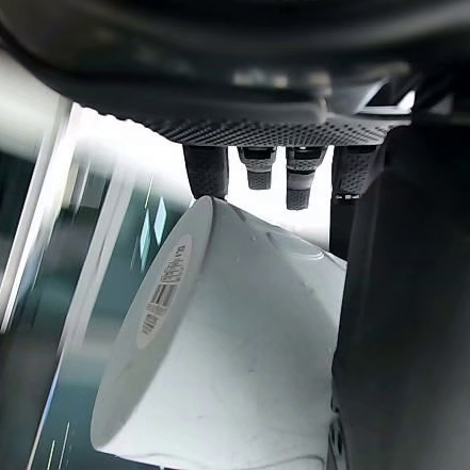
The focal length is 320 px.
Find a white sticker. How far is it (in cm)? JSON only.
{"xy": [175, 268], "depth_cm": 9.8}
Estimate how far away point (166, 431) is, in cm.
7.3
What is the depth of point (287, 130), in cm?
7.0
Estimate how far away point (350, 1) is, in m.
0.041
